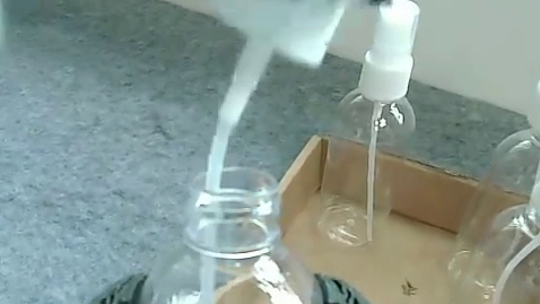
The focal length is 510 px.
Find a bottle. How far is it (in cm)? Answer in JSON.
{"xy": [375, 115], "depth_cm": 24.8}
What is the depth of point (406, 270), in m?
0.292
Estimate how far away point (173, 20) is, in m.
0.530
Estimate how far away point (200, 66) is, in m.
0.462
